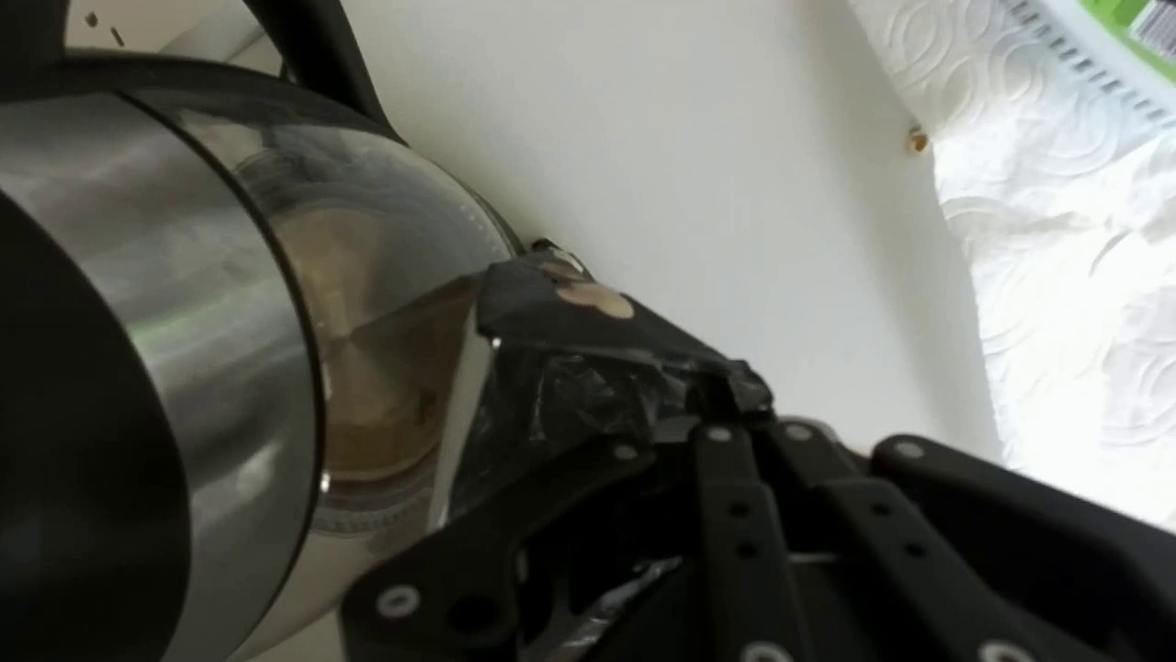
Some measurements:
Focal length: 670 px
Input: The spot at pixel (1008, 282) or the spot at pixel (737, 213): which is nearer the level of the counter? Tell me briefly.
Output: The one that's lower is the spot at pixel (737, 213).
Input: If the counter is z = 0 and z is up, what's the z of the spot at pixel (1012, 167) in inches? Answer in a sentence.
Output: Measured up from the counter, the spot at pixel (1012, 167) is at 0.8 inches.
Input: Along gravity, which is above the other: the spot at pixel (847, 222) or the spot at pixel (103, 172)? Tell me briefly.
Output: The one that's higher is the spot at pixel (103, 172).
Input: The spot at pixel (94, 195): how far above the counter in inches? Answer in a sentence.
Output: Measured up from the counter, the spot at pixel (94, 195) is at 7.5 inches.
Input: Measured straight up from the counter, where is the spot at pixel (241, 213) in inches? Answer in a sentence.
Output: Measured up from the counter, the spot at pixel (241, 213) is at 6.7 inches.
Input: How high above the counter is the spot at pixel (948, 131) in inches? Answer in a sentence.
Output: Measured up from the counter, the spot at pixel (948, 131) is at 1.1 inches.
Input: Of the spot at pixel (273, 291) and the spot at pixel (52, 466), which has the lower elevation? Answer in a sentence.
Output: Of the spot at pixel (273, 291) and the spot at pixel (52, 466), the spot at pixel (273, 291) is lower.
